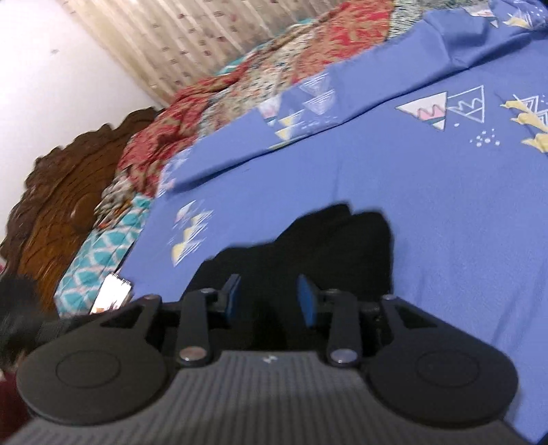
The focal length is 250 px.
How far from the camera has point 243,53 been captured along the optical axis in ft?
3.81

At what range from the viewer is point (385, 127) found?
0.33m

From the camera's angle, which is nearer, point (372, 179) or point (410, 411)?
point (410, 411)

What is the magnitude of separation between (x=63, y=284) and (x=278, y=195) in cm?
93.6

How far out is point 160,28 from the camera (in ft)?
3.57

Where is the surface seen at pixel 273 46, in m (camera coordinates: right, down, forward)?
(0.025, -0.711, 0.874)

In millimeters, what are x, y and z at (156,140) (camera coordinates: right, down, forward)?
(-479, -348, 995)

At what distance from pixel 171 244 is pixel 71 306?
516 mm

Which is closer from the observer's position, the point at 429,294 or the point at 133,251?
the point at 429,294

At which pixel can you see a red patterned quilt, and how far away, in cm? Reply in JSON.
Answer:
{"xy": [240, 86], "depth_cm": 74.1}

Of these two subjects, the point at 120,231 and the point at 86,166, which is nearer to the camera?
the point at 120,231

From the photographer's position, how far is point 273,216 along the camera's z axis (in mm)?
378

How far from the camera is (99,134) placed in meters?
1.15

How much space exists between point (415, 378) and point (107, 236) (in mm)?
999

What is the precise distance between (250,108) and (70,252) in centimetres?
103.1

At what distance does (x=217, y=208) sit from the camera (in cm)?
52.5

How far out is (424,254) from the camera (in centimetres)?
18.0

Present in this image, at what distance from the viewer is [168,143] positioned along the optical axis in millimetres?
1005

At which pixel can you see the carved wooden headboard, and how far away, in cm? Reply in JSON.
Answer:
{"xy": [62, 192], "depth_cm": 95.3}
